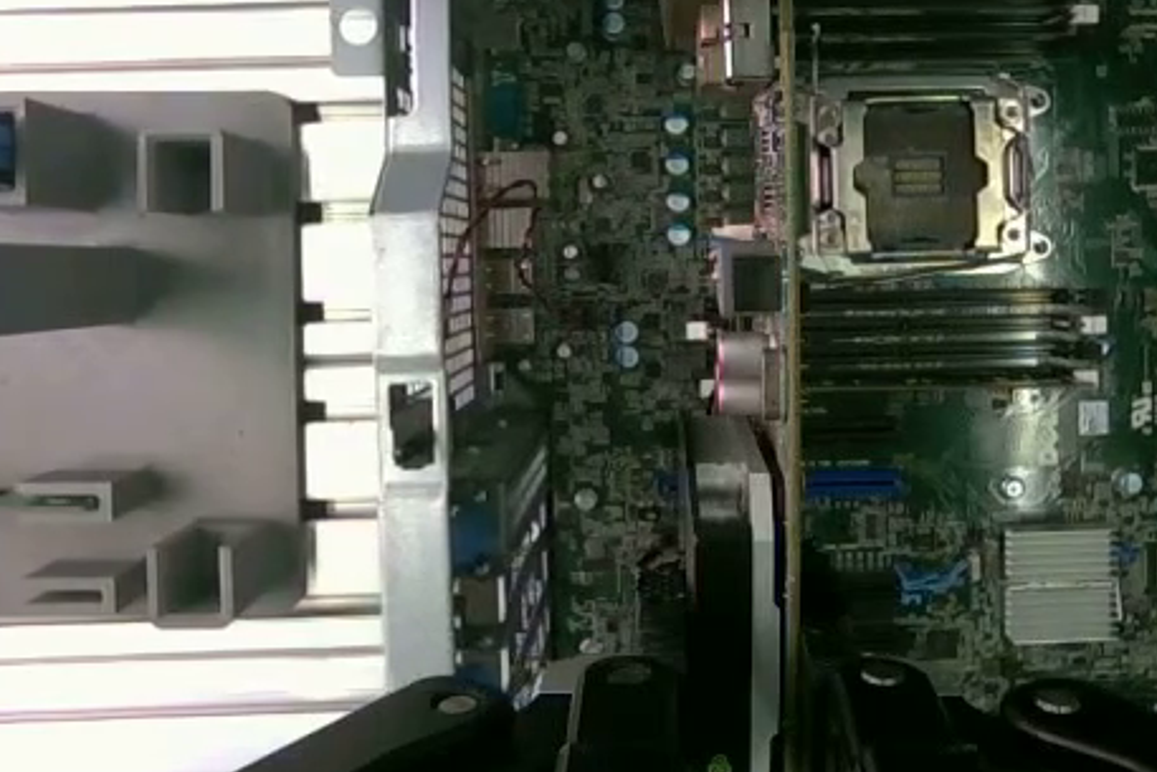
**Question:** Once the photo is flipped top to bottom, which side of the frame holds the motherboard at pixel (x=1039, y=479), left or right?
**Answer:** Right

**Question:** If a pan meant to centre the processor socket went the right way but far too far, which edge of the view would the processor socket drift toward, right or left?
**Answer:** Left

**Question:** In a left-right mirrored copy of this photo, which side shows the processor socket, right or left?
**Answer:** Left

